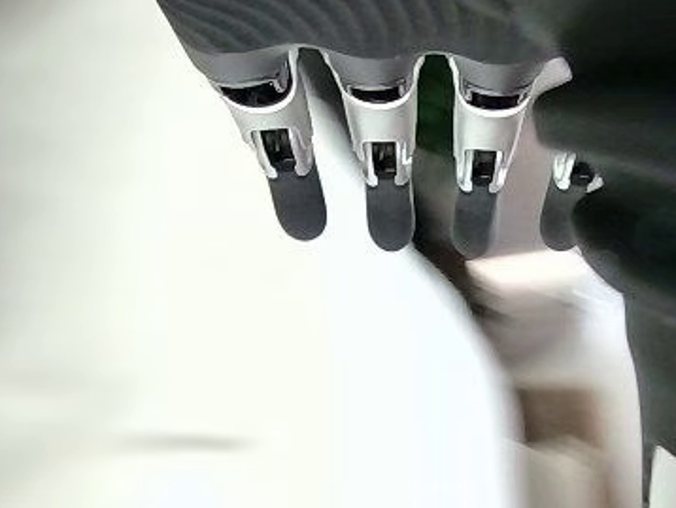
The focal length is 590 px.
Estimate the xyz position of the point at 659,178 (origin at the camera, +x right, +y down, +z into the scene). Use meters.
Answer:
(0.037, -0.009, 0.066)

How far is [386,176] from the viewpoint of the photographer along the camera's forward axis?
202 mm

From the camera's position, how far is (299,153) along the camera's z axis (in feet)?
0.570

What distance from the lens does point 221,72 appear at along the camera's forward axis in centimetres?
13.1

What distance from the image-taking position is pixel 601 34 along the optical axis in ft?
0.218

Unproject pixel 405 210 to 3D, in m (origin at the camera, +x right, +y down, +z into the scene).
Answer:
(0.023, -0.015, 0.209)

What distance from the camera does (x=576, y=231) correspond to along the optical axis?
81mm

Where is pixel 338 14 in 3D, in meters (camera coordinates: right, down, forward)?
(0.001, -0.035, 0.099)

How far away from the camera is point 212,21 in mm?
109

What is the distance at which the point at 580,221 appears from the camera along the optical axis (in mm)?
80

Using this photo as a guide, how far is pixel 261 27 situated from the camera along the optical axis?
0.349 feet

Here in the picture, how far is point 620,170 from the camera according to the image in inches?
2.87
